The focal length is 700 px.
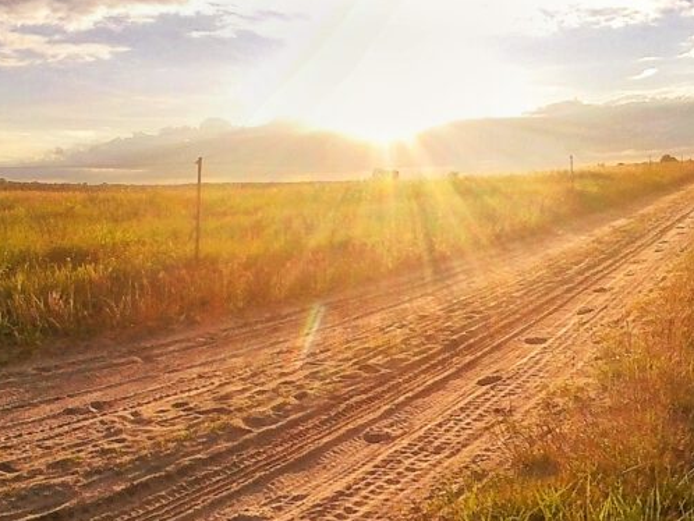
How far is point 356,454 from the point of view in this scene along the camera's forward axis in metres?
4.64

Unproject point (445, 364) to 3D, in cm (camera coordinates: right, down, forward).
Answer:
(92, 98, 662)

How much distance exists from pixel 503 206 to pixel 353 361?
1500cm

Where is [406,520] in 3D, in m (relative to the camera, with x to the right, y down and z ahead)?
(0.31, 1.39, 3.73)

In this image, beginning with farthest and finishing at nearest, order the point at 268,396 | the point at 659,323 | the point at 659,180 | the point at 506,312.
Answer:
the point at 659,180
the point at 506,312
the point at 659,323
the point at 268,396

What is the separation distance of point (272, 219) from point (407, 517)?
13811mm

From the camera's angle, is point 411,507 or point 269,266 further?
point 269,266

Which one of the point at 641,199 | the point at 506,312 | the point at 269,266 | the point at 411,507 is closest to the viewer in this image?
the point at 411,507

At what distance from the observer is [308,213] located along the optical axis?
19057 mm

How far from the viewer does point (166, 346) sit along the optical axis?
7.20 metres

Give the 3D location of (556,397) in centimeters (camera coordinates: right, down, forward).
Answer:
(166, 109, 559)

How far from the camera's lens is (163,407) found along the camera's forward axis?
5349 millimetres

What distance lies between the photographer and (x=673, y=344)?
6.07m

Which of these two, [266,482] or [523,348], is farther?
[523,348]

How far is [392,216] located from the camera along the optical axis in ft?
59.6

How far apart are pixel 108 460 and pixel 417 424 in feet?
7.19

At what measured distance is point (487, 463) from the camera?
14.5 ft

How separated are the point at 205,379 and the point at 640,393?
3.49 meters

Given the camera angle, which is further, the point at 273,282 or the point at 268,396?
the point at 273,282

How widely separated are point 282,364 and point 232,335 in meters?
1.32

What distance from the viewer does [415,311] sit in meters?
8.80

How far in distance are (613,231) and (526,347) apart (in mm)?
10924

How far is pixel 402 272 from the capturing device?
1176 cm
